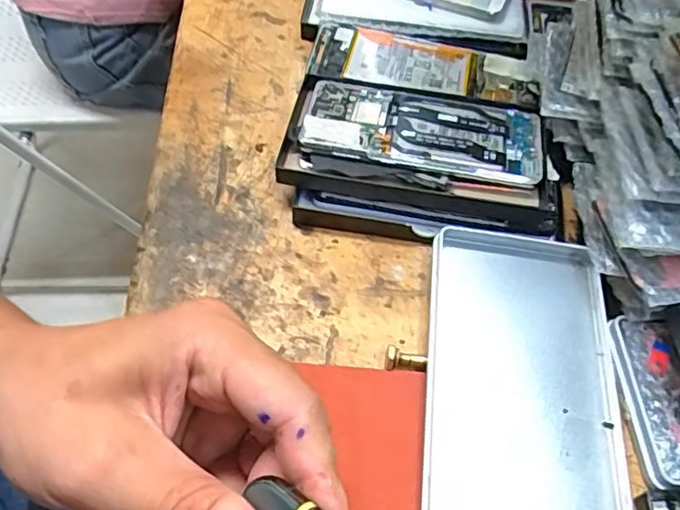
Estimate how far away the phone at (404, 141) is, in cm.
40.3
